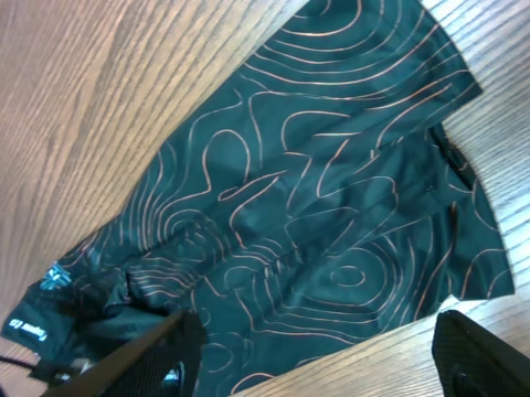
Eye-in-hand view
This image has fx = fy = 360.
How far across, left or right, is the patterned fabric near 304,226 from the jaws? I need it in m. Left: 0.012 metres.
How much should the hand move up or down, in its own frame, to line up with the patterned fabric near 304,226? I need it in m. Down: 0.072 metres.
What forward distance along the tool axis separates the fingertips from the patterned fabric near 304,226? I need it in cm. 18.4 centimetres.
